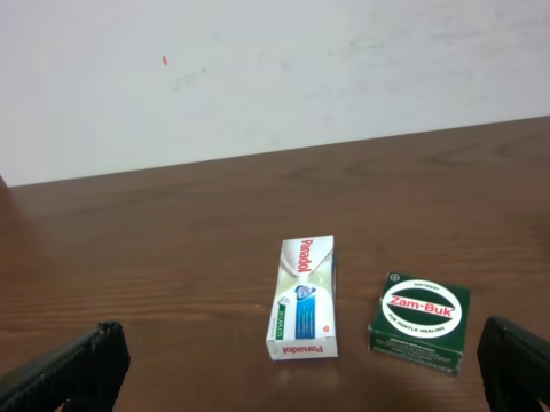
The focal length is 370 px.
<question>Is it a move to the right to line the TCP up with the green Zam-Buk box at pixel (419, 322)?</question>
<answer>yes</answer>
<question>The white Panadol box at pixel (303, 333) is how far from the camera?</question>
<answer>Around 26.7cm.</answer>
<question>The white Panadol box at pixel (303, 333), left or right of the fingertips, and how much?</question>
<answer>0.8cm right to line up with the white Panadol box at pixel (303, 333).</answer>
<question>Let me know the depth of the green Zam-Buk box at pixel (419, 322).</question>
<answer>About 26.1cm.</answer>
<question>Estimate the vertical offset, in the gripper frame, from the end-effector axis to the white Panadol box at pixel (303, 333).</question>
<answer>The up/down offset of the white Panadol box at pixel (303, 333) from the tool axis, in the end effector's frame, is 12.7cm down.</answer>
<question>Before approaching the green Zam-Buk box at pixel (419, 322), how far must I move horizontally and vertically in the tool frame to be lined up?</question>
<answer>In the gripper's own frame, pointing the fingers straight at the green Zam-Buk box at pixel (419, 322) calls for a shift of 9.0cm right and 11.6cm down.</answer>
